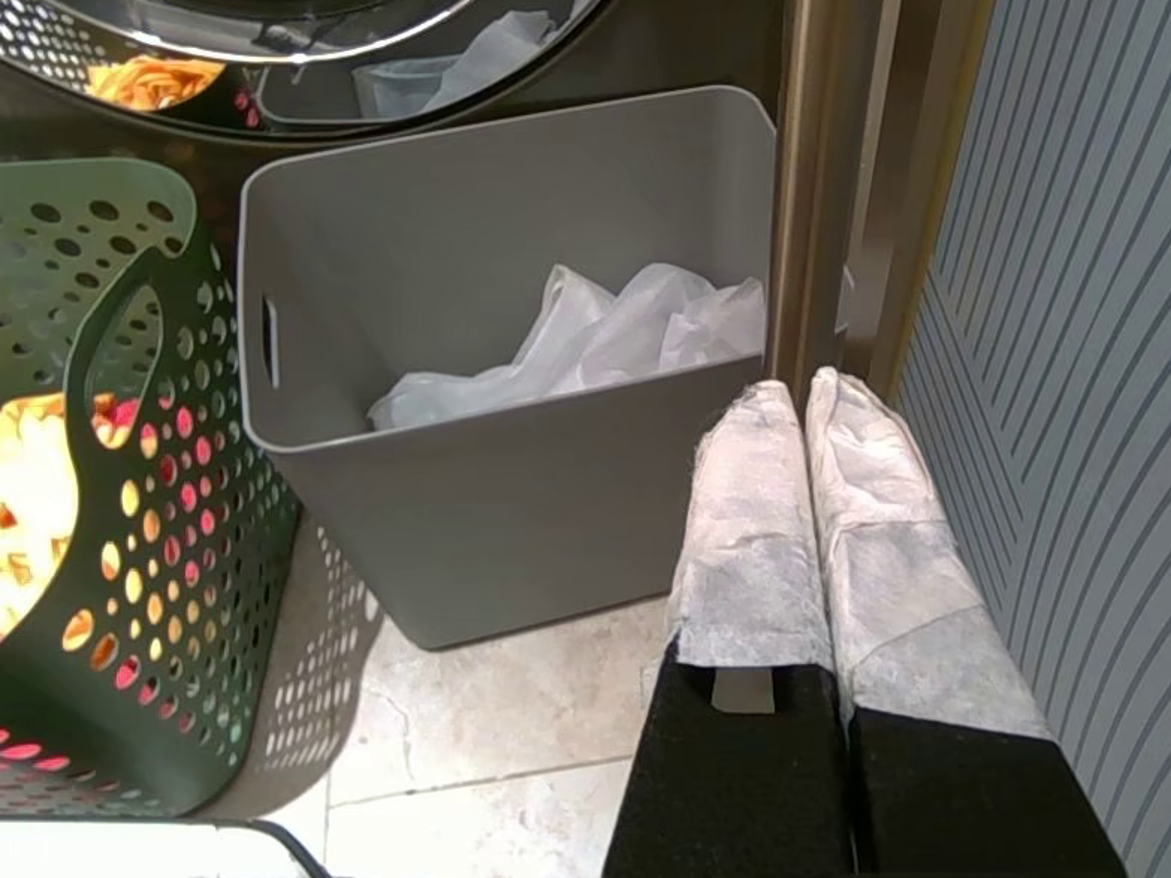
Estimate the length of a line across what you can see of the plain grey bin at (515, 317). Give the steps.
Real span ≈ 37.0 cm
Opposite edges: (482, 124), (567, 615)
Apparent span = √((567 − 482)² + (615 − 124)²) = 498 px
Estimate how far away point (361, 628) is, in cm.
77.9
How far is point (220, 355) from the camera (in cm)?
64.8
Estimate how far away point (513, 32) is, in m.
0.644
